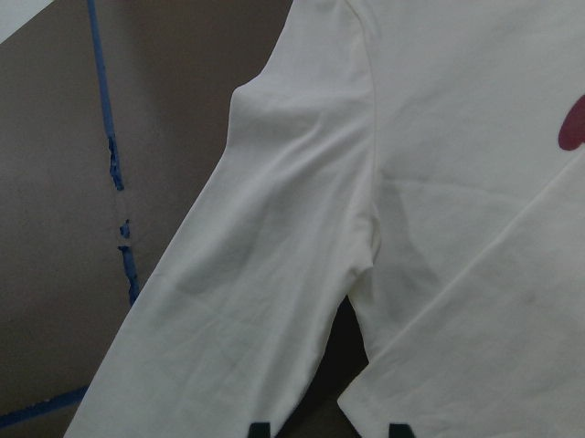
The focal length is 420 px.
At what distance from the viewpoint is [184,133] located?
0.332 m

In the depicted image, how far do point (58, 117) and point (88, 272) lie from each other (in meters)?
0.164

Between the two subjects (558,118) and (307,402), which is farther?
(307,402)

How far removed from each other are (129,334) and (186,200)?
10.8 cm

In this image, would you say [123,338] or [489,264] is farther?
[123,338]

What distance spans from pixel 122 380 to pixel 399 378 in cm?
20.0

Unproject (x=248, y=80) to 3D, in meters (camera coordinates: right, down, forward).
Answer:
(-0.034, -0.103, 0.316)

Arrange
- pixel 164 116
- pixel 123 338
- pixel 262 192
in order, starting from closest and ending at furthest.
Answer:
1. pixel 262 192
2. pixel 123 338
3. pixel 164 116

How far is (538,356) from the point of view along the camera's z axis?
0.661ft

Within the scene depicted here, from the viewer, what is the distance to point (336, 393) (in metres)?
0.239

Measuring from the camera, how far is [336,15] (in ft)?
0.960

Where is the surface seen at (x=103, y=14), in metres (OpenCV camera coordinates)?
(-0.184, -0.198, 0.409)

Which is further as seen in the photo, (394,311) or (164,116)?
(164,116)

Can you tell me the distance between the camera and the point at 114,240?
340 millimetres

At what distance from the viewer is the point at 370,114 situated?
0.265m

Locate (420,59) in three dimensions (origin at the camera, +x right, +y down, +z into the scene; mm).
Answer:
(78, -97, 259)

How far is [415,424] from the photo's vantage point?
21.8 centimetres

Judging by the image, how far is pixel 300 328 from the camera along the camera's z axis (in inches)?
10.07

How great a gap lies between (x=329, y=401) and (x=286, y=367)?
0.032 metres

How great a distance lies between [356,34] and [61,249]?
296 millimetres

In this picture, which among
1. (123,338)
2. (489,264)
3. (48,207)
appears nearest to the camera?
(489,264)

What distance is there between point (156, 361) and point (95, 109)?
0.233 m

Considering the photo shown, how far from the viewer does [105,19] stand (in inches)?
15.96
